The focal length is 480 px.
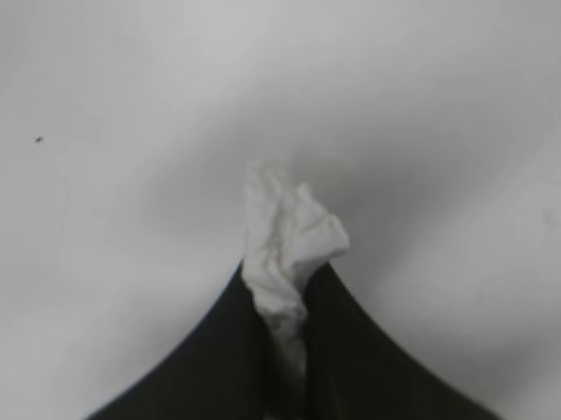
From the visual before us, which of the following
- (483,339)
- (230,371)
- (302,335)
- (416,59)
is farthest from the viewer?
(483,339)

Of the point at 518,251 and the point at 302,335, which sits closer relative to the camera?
the point at 302,335

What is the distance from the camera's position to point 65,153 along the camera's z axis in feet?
0.48

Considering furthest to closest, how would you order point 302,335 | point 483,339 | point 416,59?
point 483,339 > point 416,59 > point 302,335

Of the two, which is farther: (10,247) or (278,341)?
(10,247)

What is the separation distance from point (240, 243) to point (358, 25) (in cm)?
7.2

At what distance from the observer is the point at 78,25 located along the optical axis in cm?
13.3

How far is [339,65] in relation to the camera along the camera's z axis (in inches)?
5.15

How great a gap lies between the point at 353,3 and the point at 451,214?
0.217ft

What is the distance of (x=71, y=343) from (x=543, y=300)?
15.2 centimetres

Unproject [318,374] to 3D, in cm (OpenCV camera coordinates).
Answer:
(0.6, 2.4, 7.2)

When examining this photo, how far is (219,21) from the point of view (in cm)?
13.0

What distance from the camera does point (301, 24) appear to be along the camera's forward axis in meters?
0.13

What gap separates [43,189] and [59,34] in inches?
1.83

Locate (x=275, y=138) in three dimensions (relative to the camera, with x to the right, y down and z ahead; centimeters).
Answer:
(-0.2, -2.1, 13.9)

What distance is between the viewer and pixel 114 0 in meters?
0.13

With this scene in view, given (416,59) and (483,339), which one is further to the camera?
(483,339)

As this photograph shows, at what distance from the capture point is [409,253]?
0.15 metres

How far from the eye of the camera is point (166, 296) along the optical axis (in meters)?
0.16

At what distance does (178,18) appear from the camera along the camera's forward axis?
130 millimetres

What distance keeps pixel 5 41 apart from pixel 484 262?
6.04 inches

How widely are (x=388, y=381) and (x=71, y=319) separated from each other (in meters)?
0.13

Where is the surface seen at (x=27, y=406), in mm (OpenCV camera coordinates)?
(-89, 69, 176)
